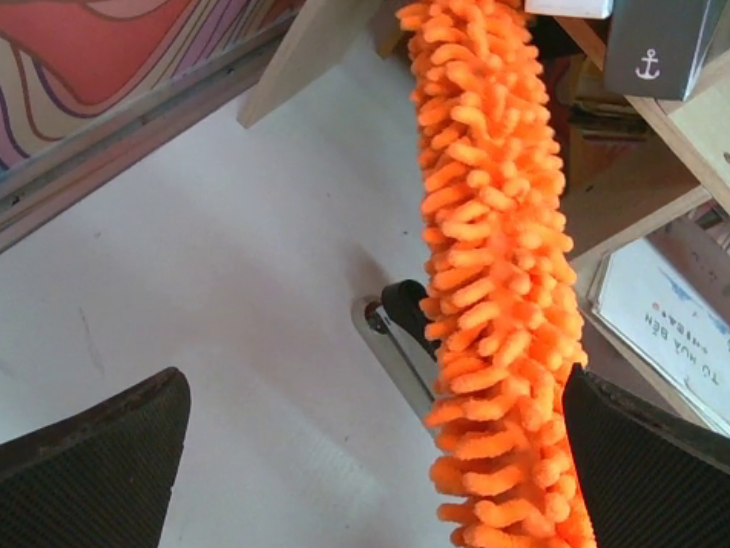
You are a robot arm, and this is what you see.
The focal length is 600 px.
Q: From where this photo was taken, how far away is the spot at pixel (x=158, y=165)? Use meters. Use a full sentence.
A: In camera coordinates, the spot at pixel (x=158, y=165) has a depth of 0.446 metres.
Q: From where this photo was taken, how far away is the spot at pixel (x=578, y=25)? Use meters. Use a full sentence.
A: The spot at pixel (x=578, y=25) has a depth from the camera of 0.315 metres.
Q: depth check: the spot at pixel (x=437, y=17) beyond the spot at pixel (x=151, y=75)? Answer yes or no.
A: No
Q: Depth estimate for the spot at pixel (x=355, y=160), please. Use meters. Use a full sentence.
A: The spot at pixel (x=355, y=160) is at a depth of 0.552 metres.
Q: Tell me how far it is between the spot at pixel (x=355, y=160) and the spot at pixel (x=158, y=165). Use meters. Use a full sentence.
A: The real-world distance between the spot at pixel (x=355, y=160) and the spot at pixel (x=158, y=165) is approximately 0.178 metres.
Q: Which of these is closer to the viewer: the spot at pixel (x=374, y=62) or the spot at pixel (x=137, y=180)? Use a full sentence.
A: From the camera's viewpoint, the closer of the spot at pixel (x=374, y=62) and the spot at pixel (x=137, y=180) is the spot at pixel (x=137, y=180).
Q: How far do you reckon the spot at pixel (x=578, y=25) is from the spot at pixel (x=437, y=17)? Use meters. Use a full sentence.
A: Measured in 3D, the distance from the spot at pixel (x=578, y=25) to the spot at pixel (x=437, y=17) is 0.079 metres.
